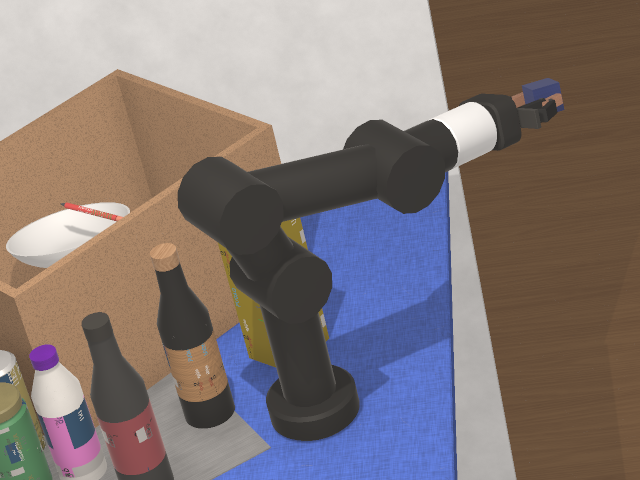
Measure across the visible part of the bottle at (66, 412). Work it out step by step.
Real size: about 5.4 cm
Opposite edges: (40, 422), (87, 406)
Apparent size = sqrt((87 - 40)^2 + (422 - 406)^2) = 50 px
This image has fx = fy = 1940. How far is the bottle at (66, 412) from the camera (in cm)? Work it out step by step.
Distance from the camera = focal length * real size / apparent size = 1940 * 5.4 / 50 = 209.5 cm
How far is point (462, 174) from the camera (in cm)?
414.6
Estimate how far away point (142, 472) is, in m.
2.132
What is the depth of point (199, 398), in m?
2.217
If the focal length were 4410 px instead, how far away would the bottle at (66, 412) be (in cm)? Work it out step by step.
Distance from the camera = focal length * real size / apparent size = 4410 * 5.4 / 50 = 476.3 cm
